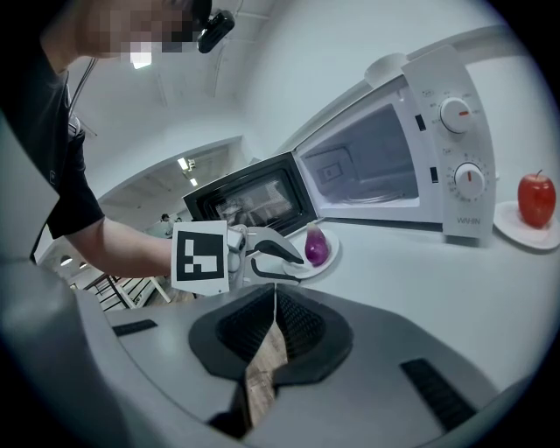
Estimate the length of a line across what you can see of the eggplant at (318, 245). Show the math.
True size: about 5.0 cm
Opposite edges: (304, 245), (330, 245)
Size in pixels = 330 - 304 = 26 px
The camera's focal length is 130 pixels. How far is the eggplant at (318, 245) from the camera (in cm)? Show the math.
Distance from the camera = focal length * true size / size in pixels = 130 * 5.0 / 26 = 25.0 cm
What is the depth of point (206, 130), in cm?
193.2
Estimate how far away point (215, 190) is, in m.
0.347
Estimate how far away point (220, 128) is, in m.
2.038
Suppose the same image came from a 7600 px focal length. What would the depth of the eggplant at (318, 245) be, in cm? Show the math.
Distance from the camera = focal length * true size / size in pixels = 7600 * 5.0 / 26 = 1461.5 cm
